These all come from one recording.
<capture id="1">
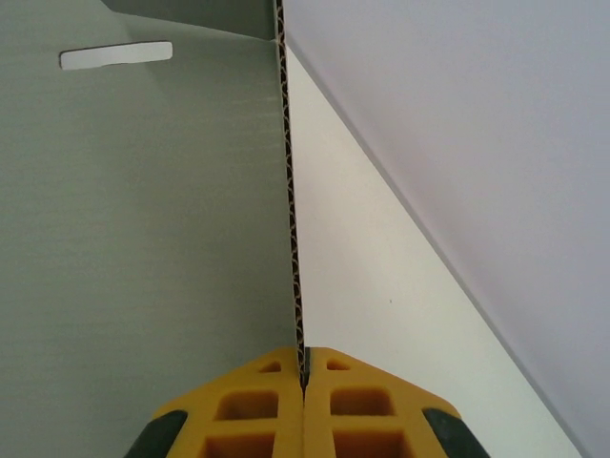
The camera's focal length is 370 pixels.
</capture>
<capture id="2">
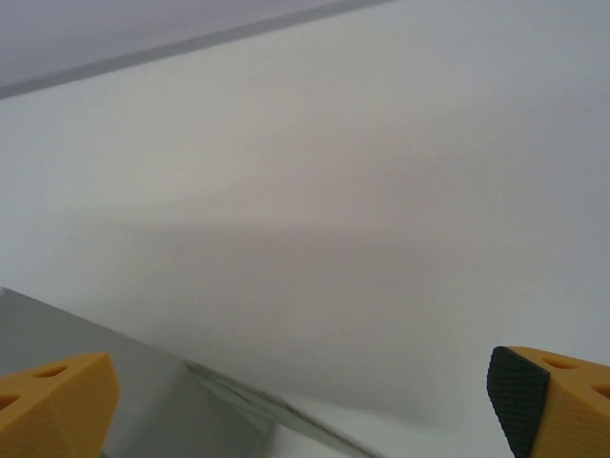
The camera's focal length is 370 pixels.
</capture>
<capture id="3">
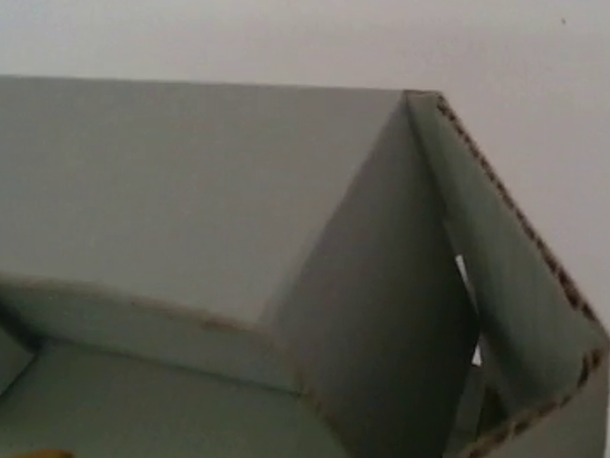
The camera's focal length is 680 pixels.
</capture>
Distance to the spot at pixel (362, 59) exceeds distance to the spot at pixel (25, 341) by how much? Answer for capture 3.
0.128 m
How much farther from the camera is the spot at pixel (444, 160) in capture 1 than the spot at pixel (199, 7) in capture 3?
0.064 m
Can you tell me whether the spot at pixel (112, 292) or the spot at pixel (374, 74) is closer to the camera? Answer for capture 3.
the spot at pixel (112, 292)
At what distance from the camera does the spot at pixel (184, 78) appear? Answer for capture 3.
0.350 m
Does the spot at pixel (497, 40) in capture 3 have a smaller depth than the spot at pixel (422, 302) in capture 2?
no
